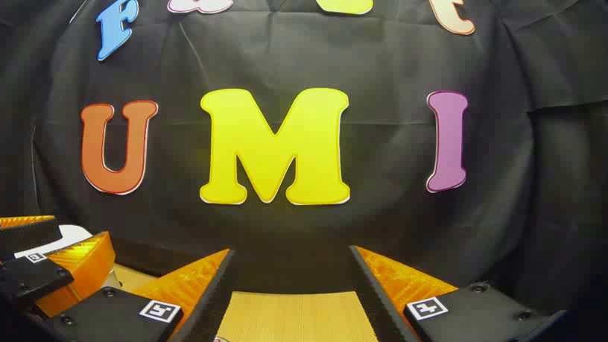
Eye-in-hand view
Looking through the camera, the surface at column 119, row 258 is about 22.7 in away.
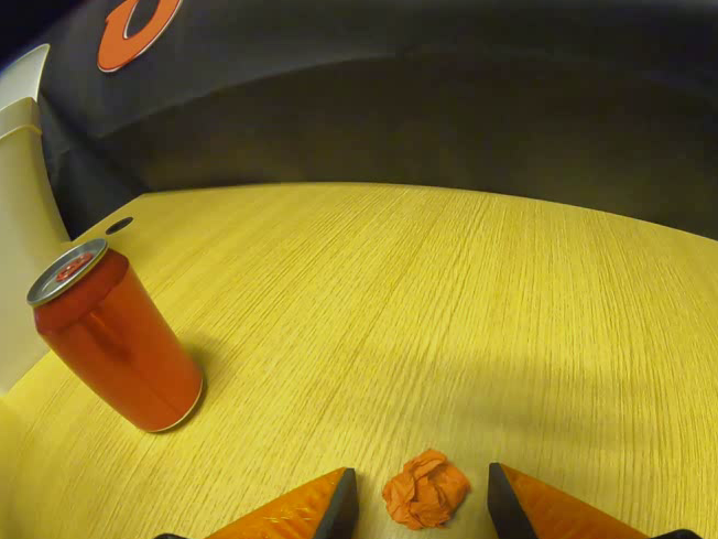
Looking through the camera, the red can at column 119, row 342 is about 5.6 in away.
